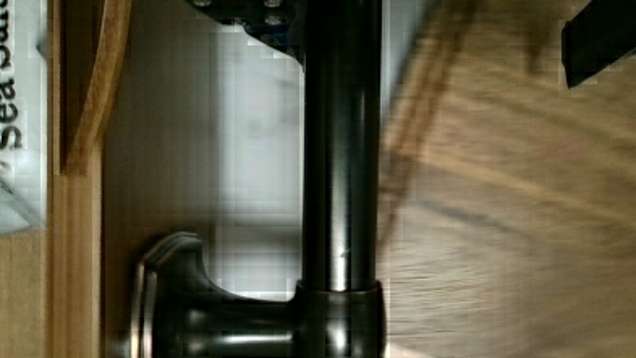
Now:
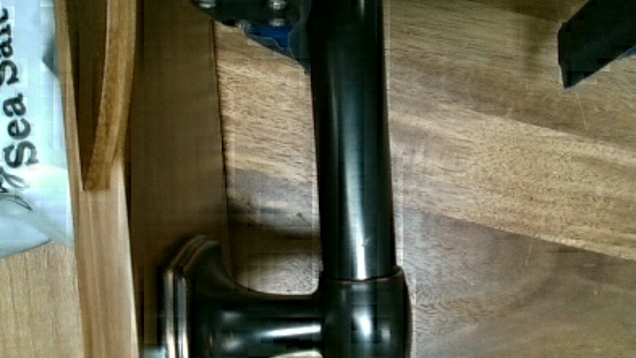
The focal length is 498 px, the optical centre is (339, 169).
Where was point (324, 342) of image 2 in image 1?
moved
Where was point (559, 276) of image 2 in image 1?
out of view
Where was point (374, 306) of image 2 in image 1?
moved
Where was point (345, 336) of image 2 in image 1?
moved
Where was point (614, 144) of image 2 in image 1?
out of view
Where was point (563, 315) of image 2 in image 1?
out of view
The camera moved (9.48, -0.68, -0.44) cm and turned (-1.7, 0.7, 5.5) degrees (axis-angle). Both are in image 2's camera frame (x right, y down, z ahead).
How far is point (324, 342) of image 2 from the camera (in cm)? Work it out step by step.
Same point in image 1: it moved, so can't triangulate
Estimated depth ≈ 13.7 cm
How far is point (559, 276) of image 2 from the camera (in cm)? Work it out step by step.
Same point in image 1: out of view, so can't triangulate
Estimated depth ≈ 20.9 cm
